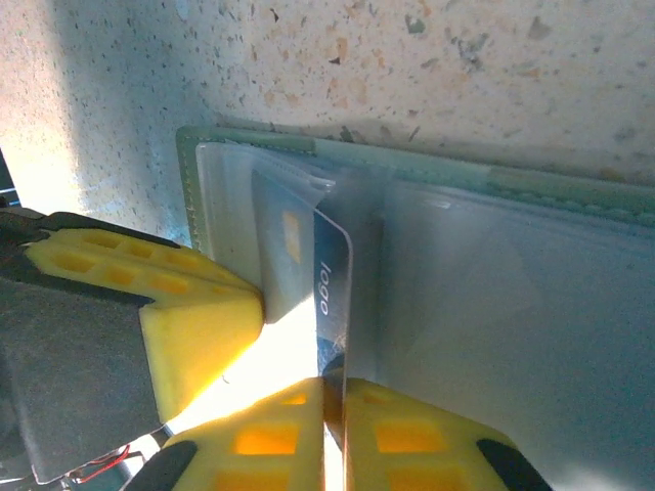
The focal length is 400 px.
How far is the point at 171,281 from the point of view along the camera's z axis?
111mm

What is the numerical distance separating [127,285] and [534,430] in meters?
0.10

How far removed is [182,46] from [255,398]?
133 millimetres

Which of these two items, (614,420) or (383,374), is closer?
(614,420)

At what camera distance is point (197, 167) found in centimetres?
13.6

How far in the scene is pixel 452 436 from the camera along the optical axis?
6.4 centimetres

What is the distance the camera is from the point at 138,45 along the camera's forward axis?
14.4 cm

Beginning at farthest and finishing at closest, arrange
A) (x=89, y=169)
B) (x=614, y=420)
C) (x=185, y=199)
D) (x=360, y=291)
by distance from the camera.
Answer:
(x=89, y=169), (x=185, y=199), (x=360, y=291), (x=614, y=420)

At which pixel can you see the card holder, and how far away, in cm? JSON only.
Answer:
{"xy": [512, 184], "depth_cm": 6.6}

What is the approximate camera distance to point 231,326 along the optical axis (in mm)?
115

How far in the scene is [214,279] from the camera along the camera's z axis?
0.12m

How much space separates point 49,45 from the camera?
0.700ft

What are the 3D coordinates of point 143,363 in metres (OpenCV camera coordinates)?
(-0.045, 0.028, 0.098)

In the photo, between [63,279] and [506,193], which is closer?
[506,193]

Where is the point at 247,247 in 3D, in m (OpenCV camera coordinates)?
(-0.026, -0.001, 0.126)

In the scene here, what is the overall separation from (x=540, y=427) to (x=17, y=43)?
34.5cm

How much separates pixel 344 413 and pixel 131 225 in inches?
7.28

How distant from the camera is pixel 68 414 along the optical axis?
0.10 metres

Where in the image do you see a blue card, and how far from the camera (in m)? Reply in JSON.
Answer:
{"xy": [330, 297], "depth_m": 0.086}

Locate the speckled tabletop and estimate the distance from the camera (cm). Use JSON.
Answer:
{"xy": [461, 61], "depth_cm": 6.6}
